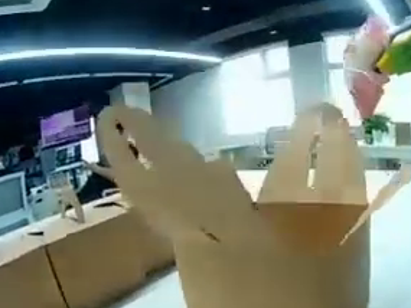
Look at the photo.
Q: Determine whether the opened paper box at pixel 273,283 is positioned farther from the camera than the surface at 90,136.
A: no
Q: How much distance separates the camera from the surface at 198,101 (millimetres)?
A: approx. 5967 millimetres
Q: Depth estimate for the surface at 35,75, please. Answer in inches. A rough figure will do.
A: approx. 166 inches
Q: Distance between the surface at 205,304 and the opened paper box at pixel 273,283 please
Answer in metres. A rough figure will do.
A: approx. 0.05 metres
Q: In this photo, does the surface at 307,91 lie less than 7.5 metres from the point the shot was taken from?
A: yes
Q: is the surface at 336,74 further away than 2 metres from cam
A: yes
